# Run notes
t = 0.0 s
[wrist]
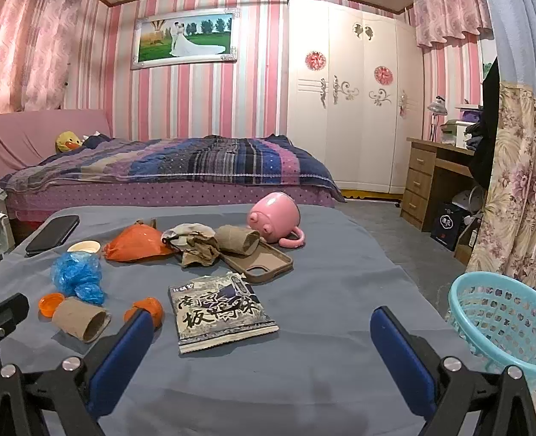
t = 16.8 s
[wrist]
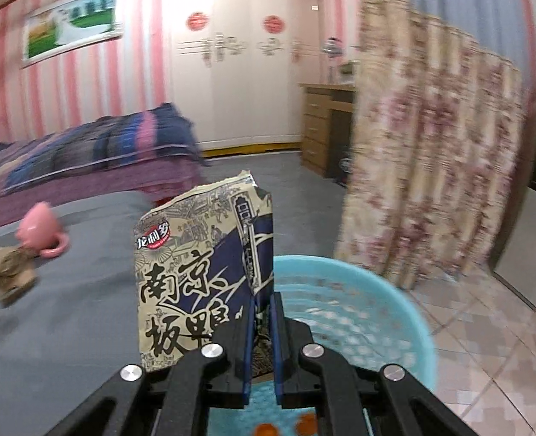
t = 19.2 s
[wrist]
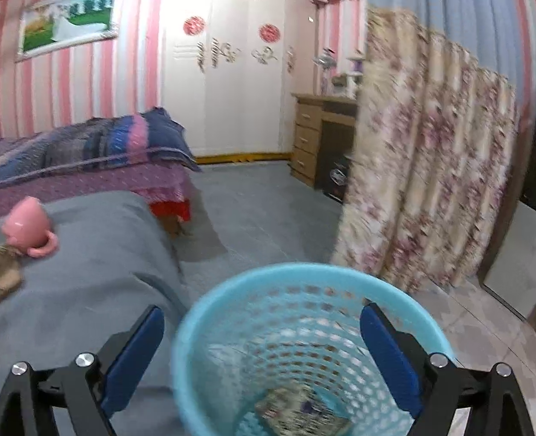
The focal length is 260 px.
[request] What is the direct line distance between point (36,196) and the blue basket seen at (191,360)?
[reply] about 117.5 centimetres
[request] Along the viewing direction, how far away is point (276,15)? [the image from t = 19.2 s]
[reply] about 209.6 centimetres
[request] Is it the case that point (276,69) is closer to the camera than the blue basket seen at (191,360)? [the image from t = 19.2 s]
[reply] nope
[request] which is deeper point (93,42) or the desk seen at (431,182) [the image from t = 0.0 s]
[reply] point (93,42)
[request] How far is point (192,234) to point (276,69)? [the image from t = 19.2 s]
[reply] about 196.1 centimetres
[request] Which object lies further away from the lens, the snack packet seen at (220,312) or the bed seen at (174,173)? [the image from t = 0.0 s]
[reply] the bed
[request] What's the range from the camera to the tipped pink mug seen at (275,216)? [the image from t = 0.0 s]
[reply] about 42.2 centimetres
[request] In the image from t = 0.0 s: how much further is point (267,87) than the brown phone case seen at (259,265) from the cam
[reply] about 247.6 centimetres
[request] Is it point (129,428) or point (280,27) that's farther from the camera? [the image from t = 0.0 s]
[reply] point (280,27)
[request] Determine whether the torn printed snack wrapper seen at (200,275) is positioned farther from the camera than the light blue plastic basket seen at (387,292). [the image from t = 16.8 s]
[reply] nope
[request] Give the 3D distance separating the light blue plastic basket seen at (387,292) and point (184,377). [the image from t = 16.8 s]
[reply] about 25.5 centimetres
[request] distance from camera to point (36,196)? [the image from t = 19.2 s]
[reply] about 82.0 centimetres
